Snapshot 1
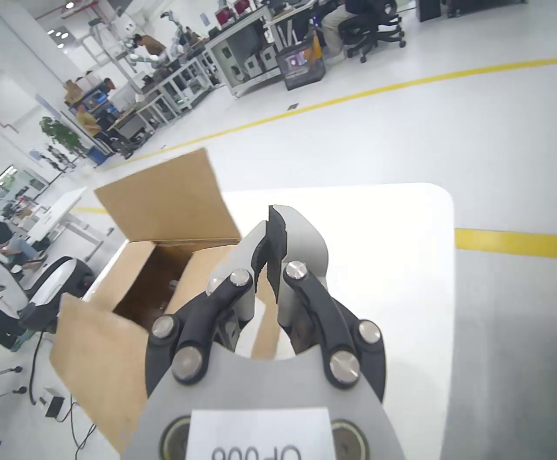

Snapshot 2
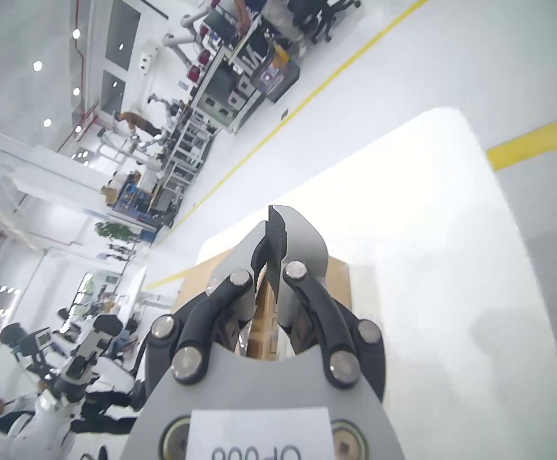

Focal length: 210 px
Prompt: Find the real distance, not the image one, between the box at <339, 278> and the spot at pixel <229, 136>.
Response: 14.3 feet.

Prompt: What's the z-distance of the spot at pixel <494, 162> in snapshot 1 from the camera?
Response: 3.1 feet.

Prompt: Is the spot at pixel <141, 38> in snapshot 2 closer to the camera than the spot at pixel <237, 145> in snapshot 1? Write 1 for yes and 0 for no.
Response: 0

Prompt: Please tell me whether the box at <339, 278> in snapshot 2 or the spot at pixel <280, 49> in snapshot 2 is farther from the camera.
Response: The spot at pixel <280, 49> in snapshot 2.

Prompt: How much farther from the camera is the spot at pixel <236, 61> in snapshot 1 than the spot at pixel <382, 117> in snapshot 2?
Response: 6.5 feet.

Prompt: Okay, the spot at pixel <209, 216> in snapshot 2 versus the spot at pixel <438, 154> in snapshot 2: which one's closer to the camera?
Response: The spot at pixel <438, 154> in snapshot 2.

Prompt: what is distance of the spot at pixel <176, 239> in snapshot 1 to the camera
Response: 1.1 feet.

